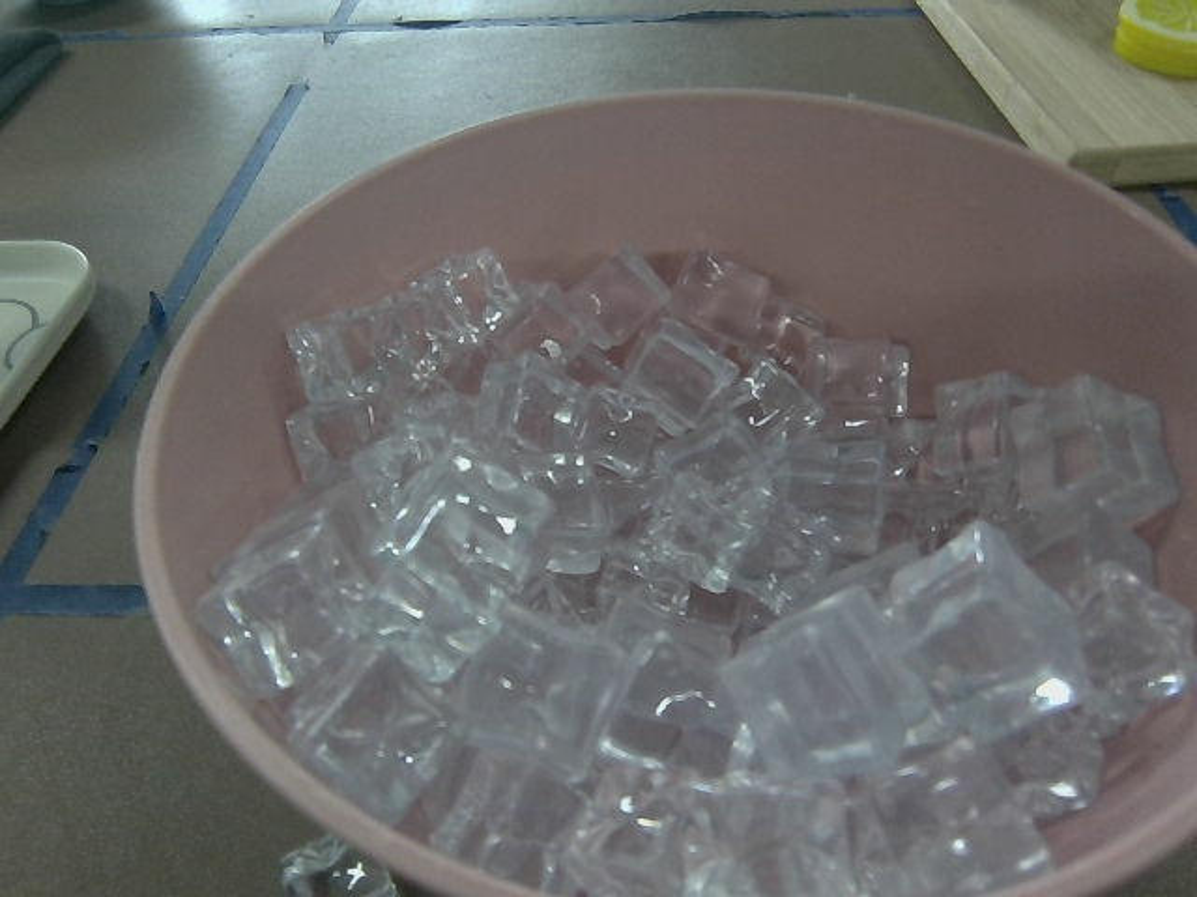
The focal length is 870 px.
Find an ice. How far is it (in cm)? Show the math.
Location: (992, 636)
Edge pixels: (924, 677), (1055, 594)
Size in pixels = √((1055 − 924)² + (677 − 594)²) = 155 px
Physical size ≈ 2.7 cm
Depth = focal length × physical size / size in pixels = 870 × 2.7 / 155 = 15.2 cm
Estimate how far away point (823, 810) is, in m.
0.127
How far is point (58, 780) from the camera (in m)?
0.208
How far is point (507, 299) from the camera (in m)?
0.228
